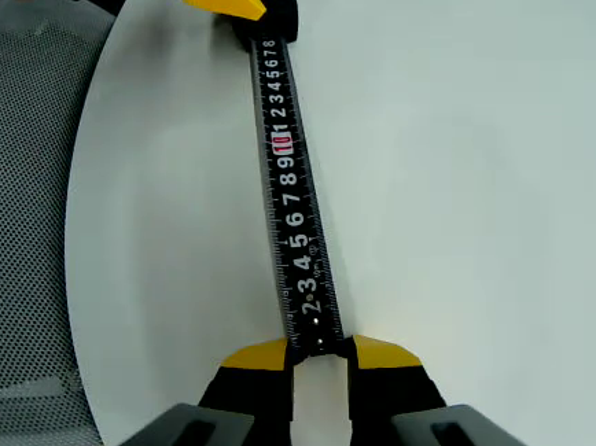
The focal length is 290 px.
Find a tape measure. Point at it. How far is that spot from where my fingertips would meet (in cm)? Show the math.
Where the fingertips would meet: pixel (332, 335), depth ≈ 12.5 cm
Tape measure: pixel (306, 288), depth ≈ 12.0 cm
Ahead = object depth − fingertip depth = 12.0 − 12.5 = -0.5 cm
Right of the fingertips ≈ -1.1 cm
Down from the fingertips ≈ -2.5 cm
Straight-line distance = √(ahead² + right² + down²) = √((-0.5)² + (-1.1)² + (-2.5)²) = 2.8 cm
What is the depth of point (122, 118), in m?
0.175
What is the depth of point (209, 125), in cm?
16.4
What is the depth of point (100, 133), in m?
0.173
